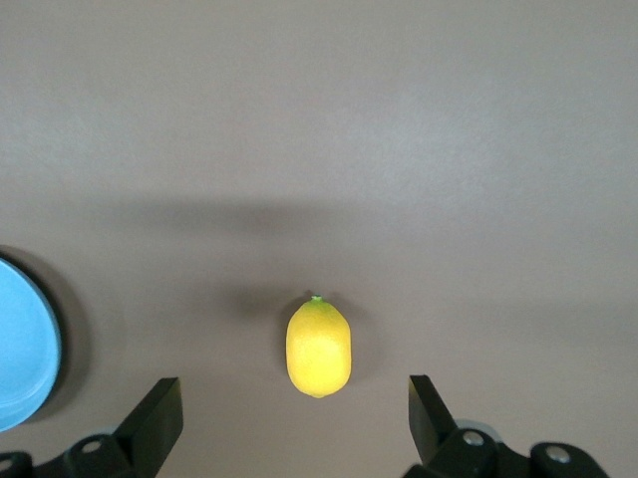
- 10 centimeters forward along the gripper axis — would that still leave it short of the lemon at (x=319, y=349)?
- yes
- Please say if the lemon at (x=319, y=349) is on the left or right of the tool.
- right
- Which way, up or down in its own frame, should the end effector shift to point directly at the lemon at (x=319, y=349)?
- down
